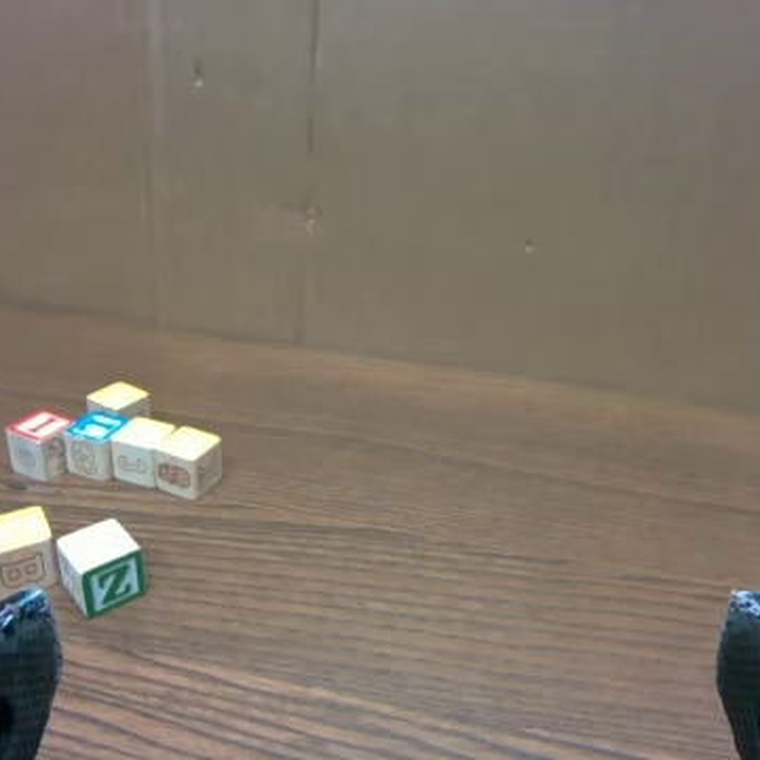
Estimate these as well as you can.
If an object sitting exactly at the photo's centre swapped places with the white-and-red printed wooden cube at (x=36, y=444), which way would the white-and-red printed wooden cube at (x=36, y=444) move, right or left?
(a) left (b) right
b
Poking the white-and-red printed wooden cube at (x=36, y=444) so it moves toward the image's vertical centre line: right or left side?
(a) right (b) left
b
